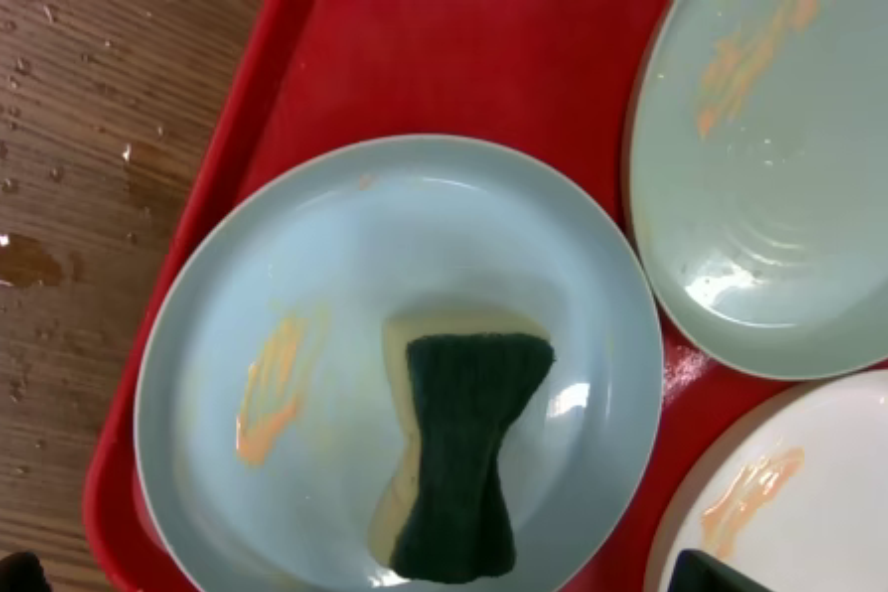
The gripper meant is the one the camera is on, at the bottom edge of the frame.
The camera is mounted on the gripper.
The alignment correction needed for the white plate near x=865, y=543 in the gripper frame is 243 mm to the right and 142 mm down.
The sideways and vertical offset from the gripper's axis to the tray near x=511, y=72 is 51 mm to the right and 64 mm up.
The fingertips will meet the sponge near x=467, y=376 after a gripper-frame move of 34 mm to the right, 21 mm down and 108 mm forward.
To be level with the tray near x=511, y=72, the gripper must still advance 164 mm.
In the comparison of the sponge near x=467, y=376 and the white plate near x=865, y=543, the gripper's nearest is the sponge.
